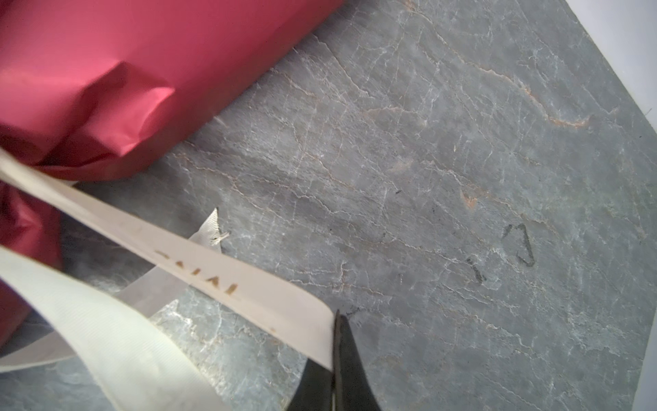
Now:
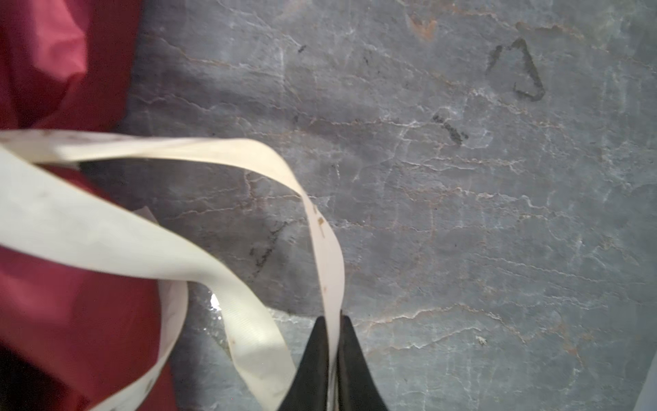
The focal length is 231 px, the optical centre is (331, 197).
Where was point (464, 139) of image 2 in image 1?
[483, 280]
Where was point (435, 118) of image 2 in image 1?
[468, 260]
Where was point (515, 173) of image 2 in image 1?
[512, 315]
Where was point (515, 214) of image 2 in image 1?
[510, 347]
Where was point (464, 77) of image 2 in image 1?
[488, 238]
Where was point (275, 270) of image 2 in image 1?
hidden
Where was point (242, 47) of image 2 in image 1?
[364, 180]
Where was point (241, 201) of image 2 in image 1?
[333, 282]
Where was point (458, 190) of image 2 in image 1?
[475, 317]
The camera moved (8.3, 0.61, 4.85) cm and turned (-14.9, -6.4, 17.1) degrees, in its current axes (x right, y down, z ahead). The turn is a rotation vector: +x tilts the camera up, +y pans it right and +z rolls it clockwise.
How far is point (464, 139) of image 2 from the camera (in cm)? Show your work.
Match in image 1: (483, 280)
Lens distortion: small
Without the rotation = (483, 280) rotated by (14.9, 6.4, -17.1) degrees = (527, 168)
Disparity in x = 527 - 464 = 63 px
Pixels from centre = 527 - 331 = 196 px
Depth = (focal length * move right - pixels from centre * move ahead) / disparity = (231 * 8.3 - 196 * 4.85) / 63 = (1917.3 - 950.6) / 63 = 966.7 / 63 = 15.3 cm
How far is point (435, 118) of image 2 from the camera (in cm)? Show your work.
Match in image 1: (468, 260)
Lens distortion: small
Without the rotation = (468, 260) rotated by (14.9, 6.4, -17.1) degrees = (508, 152)
Disparity in x = 508 - 435 = 73 px
Pixels from centre = 508 - 331 = 177 px
Depth = (focal length * move right - pixels from centre * move ahead) / disparity = (231 * 8.3 - 177 * 4.85) / 73 = (1917.3 - 858.45) / 73 = 1058.85 / 73 = 14.5 cm
